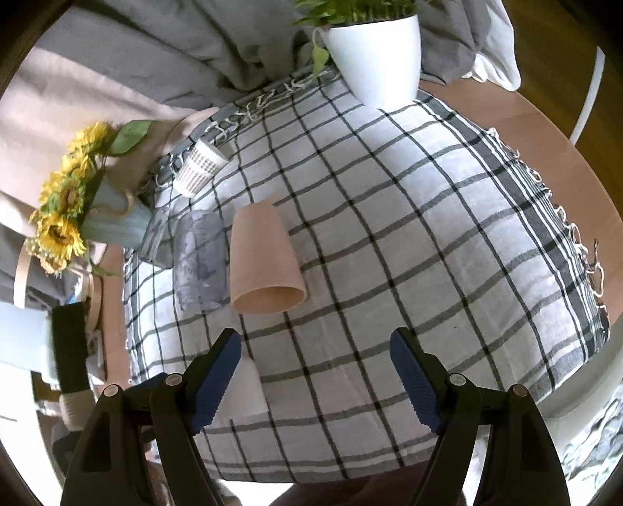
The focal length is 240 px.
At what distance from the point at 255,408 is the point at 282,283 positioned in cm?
13.2

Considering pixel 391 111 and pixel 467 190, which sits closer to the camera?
pixel 467 190

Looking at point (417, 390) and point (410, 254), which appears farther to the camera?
point (410, 254)

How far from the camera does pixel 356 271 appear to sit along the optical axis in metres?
0.24

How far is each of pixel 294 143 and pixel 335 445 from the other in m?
0.40

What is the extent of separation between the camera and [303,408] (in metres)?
0.22

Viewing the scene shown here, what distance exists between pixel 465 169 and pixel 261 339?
1.022 feet

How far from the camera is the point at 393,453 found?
17.0 cm

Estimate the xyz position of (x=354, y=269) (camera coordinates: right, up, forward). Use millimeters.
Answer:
(40, -2, 244)

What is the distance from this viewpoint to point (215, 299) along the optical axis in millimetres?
265

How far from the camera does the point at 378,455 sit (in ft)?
0.57

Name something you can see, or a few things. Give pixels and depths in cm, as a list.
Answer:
- worktop (468, 233): 20.9 cm

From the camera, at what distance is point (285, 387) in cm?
23.0

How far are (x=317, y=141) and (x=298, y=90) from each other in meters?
0.17

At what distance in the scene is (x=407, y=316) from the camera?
21.1 centimetres

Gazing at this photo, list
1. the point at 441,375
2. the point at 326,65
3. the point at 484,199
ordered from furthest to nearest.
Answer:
the point at 326,65
the point at 484,199
the point at 441,375

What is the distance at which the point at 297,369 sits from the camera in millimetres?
232

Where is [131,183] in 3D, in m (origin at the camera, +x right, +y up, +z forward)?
(-0.421, 0.192, 0.408)
